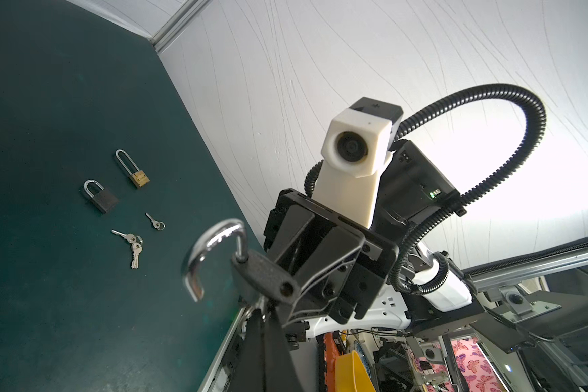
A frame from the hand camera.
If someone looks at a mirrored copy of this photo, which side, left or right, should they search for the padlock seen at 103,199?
Right.
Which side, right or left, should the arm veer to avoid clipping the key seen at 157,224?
Right.
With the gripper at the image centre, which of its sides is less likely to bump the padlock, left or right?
Right.
